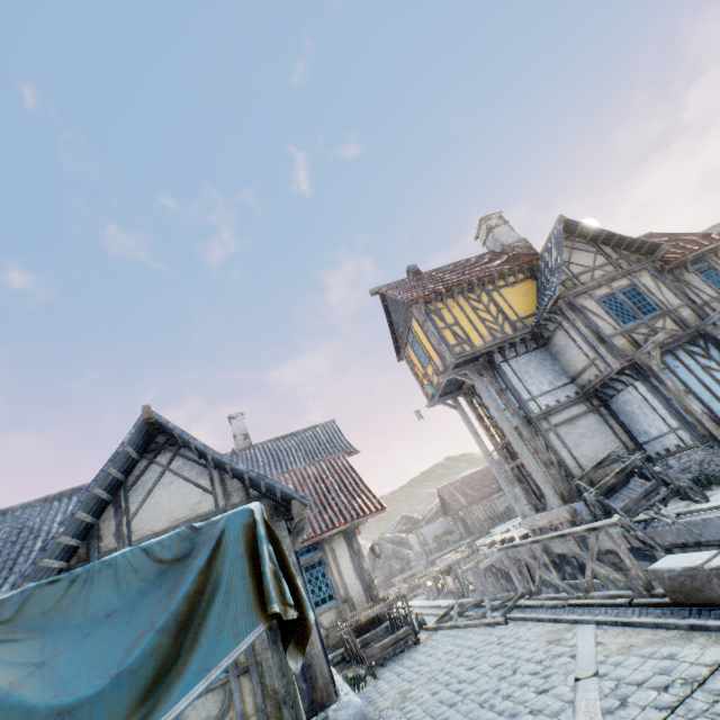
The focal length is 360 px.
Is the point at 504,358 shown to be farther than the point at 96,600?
Yes

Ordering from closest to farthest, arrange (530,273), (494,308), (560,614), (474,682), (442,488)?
(474,682), (560,614), (494,308), (530,273), (442,488)

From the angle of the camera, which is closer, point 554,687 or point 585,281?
point 554,687

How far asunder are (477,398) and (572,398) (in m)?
3.95

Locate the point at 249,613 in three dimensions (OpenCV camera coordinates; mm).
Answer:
(-1060, 2426, 3443)

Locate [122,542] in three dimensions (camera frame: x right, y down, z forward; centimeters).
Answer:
(-451, 347, 682)

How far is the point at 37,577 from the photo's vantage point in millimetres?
5922

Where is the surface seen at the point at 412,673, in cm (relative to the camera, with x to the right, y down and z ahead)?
(101, 608, 698)

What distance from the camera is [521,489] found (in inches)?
584

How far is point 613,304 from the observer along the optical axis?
42.2 ft

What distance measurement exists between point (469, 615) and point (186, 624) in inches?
312

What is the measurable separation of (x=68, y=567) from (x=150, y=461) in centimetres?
213

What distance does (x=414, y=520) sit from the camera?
198ft

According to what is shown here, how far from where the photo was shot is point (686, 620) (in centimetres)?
414

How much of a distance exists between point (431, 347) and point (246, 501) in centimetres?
951

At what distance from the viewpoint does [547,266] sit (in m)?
14.7

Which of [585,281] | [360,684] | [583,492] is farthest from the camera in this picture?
[585,281]

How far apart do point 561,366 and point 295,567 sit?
40.7ft

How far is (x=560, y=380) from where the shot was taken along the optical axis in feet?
46.0

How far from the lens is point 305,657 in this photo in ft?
20.3

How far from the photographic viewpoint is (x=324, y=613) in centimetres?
1075

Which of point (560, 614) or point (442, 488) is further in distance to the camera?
point (442, 488)

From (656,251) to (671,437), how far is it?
6908mm
